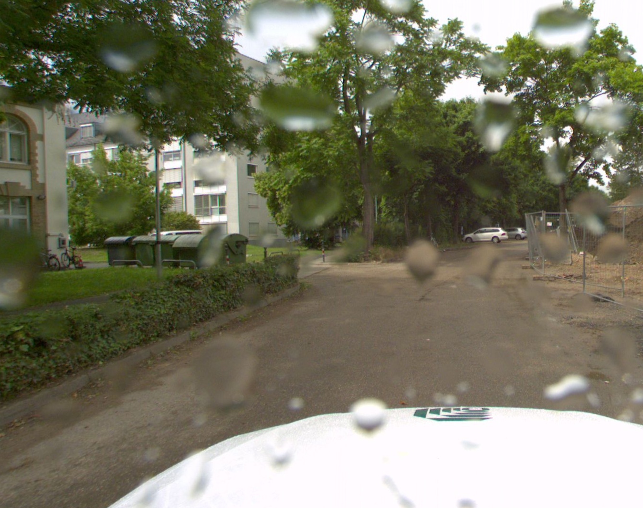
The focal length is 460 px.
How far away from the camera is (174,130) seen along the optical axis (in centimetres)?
754

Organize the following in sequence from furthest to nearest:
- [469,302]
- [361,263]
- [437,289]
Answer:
1. [361,263]
2. [437,289]
3. [469,302]

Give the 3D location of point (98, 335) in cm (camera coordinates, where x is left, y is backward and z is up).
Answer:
(226, -587, -85)

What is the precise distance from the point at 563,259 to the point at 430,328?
485 inches

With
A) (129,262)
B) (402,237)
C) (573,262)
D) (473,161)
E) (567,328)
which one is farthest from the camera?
(473,161)

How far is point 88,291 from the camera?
12.5 metres

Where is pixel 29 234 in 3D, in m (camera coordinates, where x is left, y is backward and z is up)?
(12.10, -24.35, 0.94)

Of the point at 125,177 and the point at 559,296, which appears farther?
the point at 125,177

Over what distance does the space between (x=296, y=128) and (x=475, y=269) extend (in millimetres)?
8747

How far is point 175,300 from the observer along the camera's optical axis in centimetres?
723

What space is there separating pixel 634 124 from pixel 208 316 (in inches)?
632

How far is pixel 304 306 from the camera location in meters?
9.96

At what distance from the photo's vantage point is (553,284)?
440 inches

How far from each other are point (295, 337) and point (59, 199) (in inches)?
837

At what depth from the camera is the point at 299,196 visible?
119ft

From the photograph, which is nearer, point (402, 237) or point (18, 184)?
point (18, 184)

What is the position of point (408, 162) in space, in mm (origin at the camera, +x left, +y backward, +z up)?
(-3877, -19995, 3955)

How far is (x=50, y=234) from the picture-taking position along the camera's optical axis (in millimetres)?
24610

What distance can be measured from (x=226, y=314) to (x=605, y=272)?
11.0 meters

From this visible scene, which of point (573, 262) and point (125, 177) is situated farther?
point (125, 177)

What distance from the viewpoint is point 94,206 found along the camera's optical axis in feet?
127

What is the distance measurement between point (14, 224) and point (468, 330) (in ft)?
76.2

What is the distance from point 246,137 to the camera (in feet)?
34.6
